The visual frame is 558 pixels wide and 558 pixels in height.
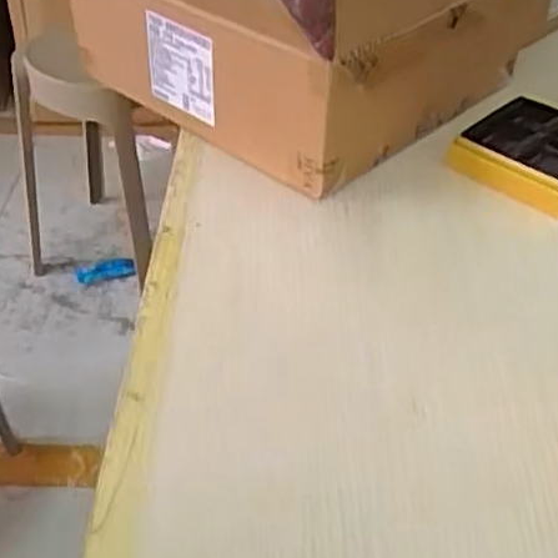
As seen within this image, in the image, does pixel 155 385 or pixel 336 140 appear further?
pixel 336 140

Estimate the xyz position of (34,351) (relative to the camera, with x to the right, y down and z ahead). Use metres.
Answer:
(-0.460, 0.134, 1.602)

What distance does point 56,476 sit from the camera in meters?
1.359

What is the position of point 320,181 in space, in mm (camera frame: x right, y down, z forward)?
(30, -71, 607)

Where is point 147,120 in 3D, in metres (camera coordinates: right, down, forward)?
(-0.344, -0.416, 2.182)

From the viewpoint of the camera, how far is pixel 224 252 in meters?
0.563

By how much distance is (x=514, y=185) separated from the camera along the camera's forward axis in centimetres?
61.4

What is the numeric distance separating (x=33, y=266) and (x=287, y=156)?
4.183 feet

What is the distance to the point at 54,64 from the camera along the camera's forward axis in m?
1.601

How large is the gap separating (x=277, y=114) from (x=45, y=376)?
109.4 cm

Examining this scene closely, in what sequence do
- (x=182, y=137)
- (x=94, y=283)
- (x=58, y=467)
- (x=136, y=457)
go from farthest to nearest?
(x=94, y=283)
(x=58, y=467)
(x=182, y=137)
(x=136, y=457)

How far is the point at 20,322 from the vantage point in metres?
1.655

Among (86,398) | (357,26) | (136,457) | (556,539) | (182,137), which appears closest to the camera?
(556,539)

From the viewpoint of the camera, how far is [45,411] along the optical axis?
153.1 cm

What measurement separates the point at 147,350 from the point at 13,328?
122.7 centimetres

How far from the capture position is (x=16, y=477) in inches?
55.06

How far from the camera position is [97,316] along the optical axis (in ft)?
5.397

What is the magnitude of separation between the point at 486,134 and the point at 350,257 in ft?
0.589

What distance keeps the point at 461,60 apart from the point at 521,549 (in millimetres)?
395

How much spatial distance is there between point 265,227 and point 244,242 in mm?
21

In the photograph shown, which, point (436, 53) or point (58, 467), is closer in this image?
point (436, 53)

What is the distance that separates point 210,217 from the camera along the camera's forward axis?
1.953 feet

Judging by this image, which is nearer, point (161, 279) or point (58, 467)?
point (161, 279)
